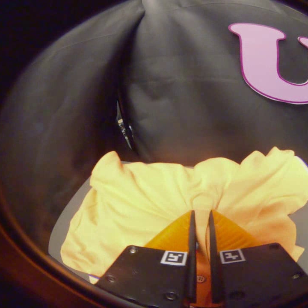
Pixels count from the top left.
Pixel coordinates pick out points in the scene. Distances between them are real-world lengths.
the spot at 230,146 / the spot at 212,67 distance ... 25 cm.
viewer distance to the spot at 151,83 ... 36 cm.
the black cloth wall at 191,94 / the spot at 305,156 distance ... 41 cm.
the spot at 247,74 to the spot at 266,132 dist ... 18 cm.
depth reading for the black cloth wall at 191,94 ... 32 cm.
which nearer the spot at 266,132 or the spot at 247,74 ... The spot at 247,74.
